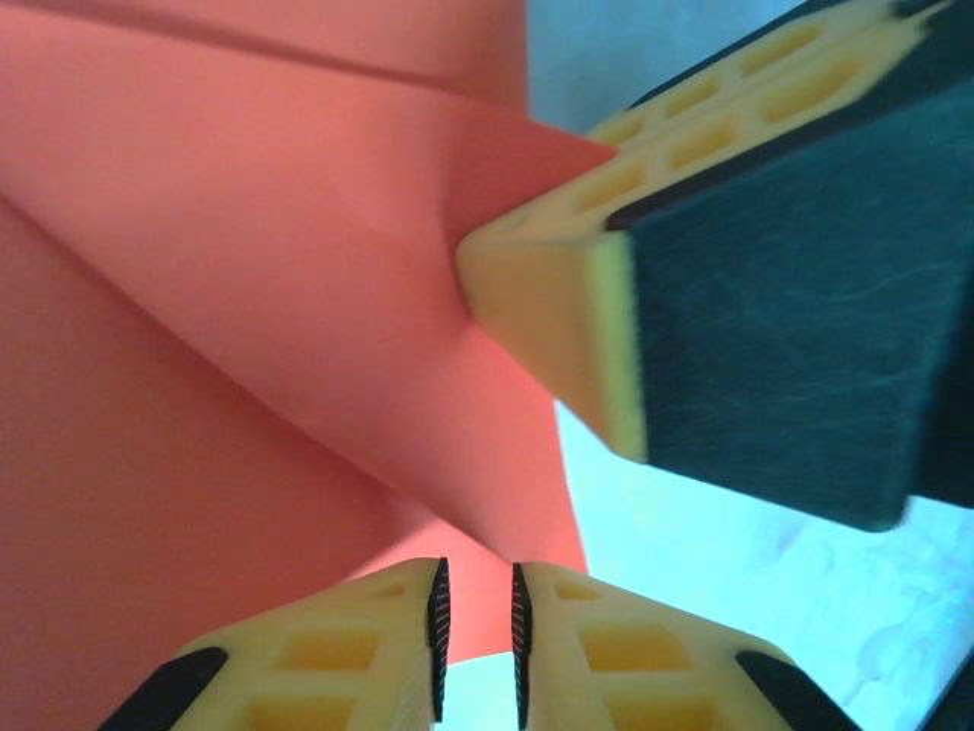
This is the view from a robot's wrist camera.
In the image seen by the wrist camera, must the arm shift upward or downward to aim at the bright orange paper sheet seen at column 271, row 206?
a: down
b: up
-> b: up
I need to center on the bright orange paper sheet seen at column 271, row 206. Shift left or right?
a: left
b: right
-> a: left
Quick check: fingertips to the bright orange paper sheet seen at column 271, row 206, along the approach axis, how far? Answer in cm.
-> 1.7cm
